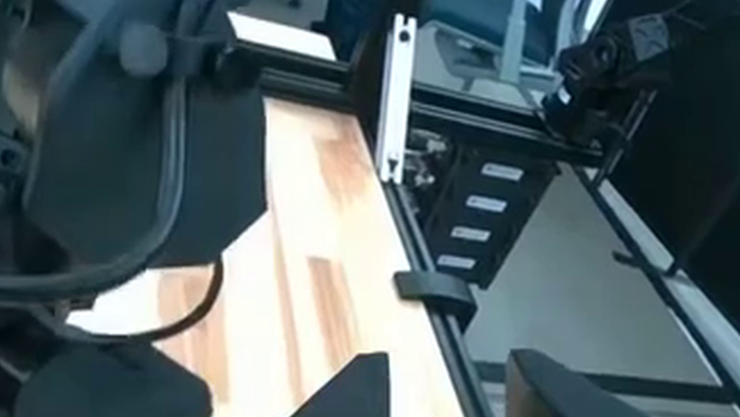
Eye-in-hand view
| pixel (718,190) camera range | 7.7 feet |
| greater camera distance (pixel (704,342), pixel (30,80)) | pixel (704,342) |
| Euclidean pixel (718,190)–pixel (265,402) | 7.5 feet |
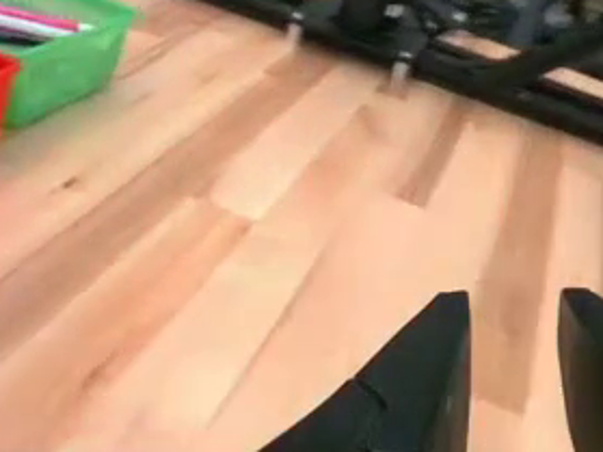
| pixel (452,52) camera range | 2.2 feet |
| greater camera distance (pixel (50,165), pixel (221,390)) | pixel (50,165) |
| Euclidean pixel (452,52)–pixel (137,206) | 1.2 feet |
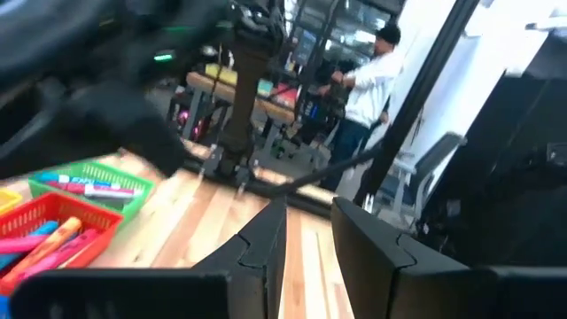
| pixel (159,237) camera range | 1.6 feet |
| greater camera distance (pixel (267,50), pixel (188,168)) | pixel (188,168) |
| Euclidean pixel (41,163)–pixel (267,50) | 1.3 feet |
